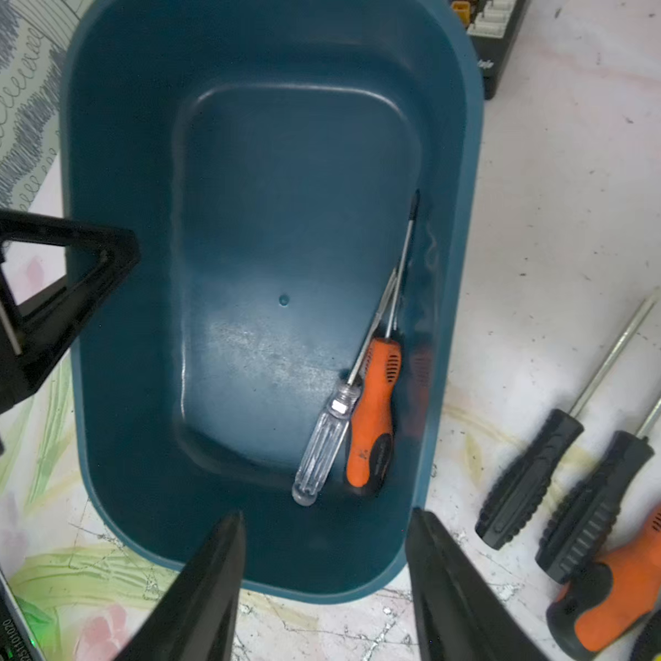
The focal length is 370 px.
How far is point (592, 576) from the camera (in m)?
0.17
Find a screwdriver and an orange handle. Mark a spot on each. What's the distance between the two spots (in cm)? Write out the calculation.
Screwdriver: pixel (515, 497), depth ≈ 18.7 cm
Orange handle: pixel (372, 418), depth ≈ 19.7 cm
Gap across the image ≈ 7.9 cm
Depth gap = 19.7 − 18.7 = 1.0 cm
Distance = √(gap across the image² + depth gap²) = √(7.9² + 1.0²) = 8.0 cm
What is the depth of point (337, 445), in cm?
21.5
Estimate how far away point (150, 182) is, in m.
0.20
